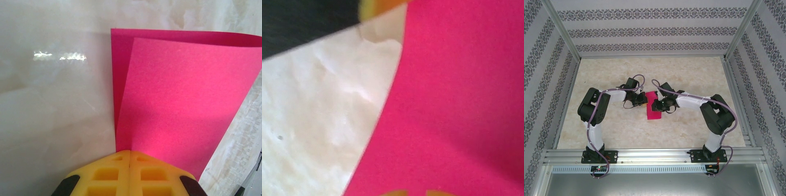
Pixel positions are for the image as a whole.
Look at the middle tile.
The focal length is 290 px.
Query: Work out how far the point at (x=453, y=90) is from the camera's viewpoint. [centimetres]
Result: About 11.3cm.
Query: Looking at this photo, what's the depth of the point at (x=461, y=55)? [centimetres]
Result: 10.8cm.
Query: The point at (x=461, y=55) from the point at (x=474, y=175), distance? [centimetres]
Result: Close to 4.9cm.
